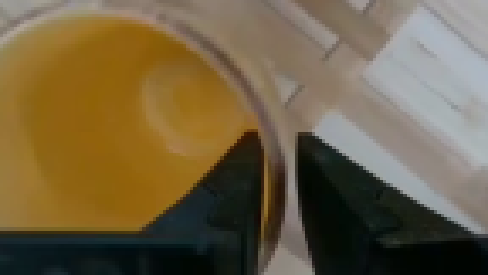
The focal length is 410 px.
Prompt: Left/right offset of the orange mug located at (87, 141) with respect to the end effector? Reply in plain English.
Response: The arm's lateral step to align the jaws with the orange mug located at (87, 141) is 6.5 centimeters left.

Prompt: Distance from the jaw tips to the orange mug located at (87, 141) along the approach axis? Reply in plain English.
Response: In the pointing direction, the distance still to close between the jaws and the orange mug located at (87, 141) is 3.6 centimeters.

